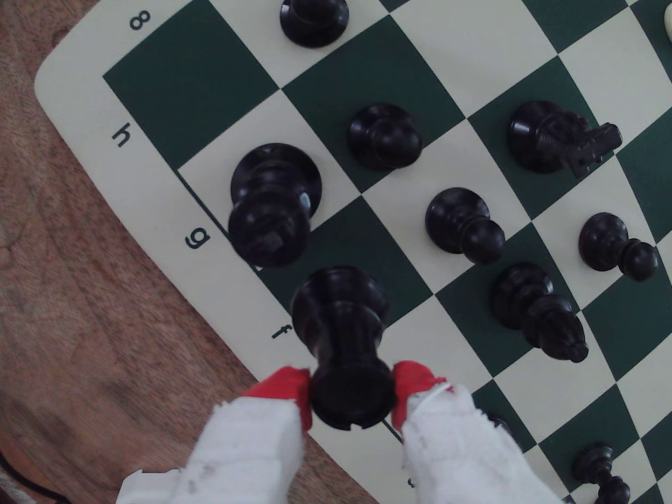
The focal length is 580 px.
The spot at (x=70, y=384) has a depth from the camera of 6.8 in.
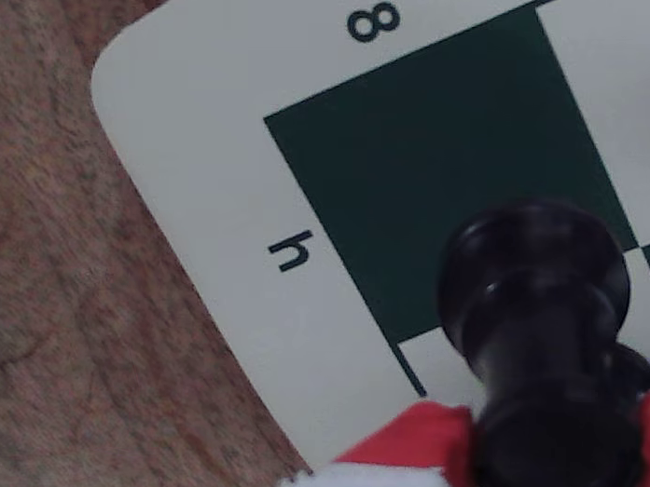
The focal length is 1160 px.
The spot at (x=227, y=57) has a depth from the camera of 5.7 in.
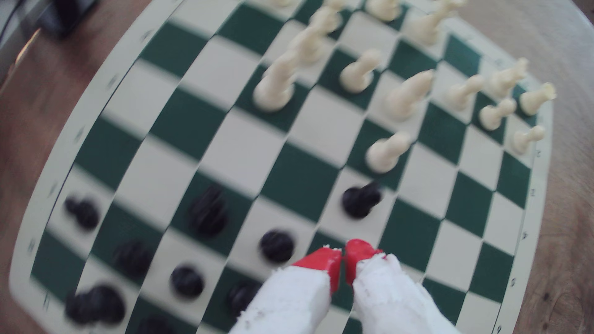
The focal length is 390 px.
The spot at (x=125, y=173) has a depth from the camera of 7.6 in.
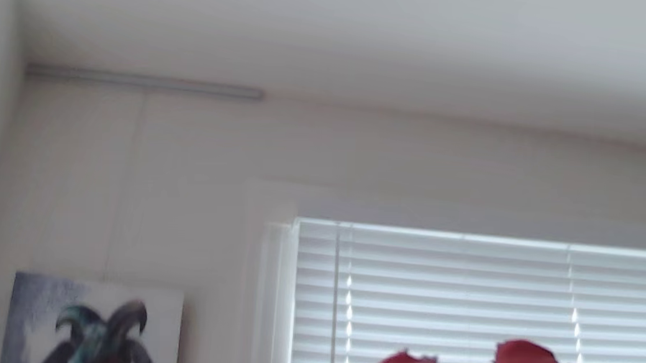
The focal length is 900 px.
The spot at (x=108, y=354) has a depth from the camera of 47.4 in.
